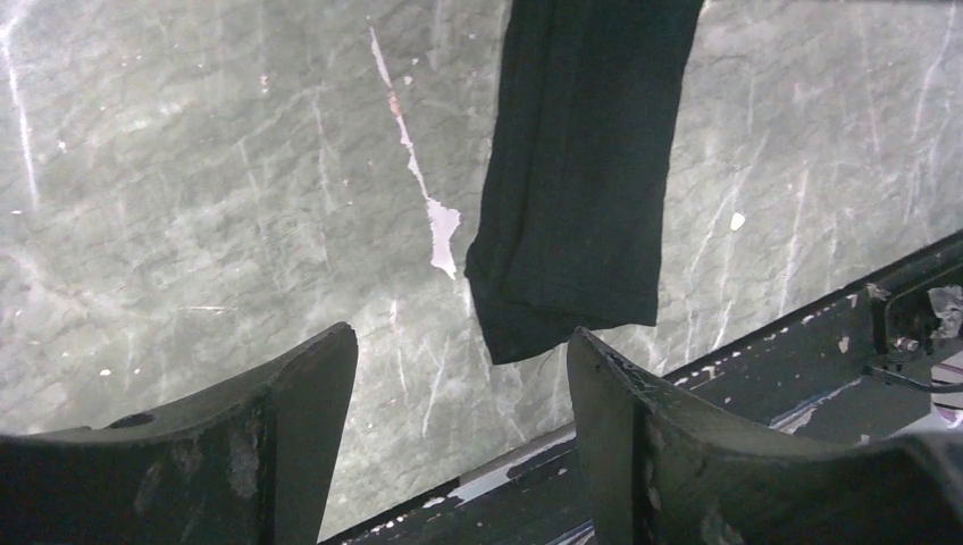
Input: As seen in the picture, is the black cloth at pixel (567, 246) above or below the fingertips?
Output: Above.
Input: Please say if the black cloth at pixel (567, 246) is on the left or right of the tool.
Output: Right.
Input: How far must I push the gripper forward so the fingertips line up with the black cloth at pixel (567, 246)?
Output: Roughly 3.5 in.
